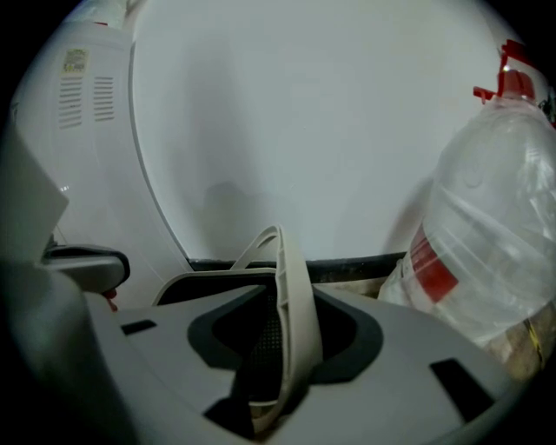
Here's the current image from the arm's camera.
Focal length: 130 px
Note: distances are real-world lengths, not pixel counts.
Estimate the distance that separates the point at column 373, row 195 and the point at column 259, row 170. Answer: ~22.5 centimeters
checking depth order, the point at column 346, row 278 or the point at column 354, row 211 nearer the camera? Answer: the point at column 354, row 211
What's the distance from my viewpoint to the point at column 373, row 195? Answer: ~22.4 centimeters
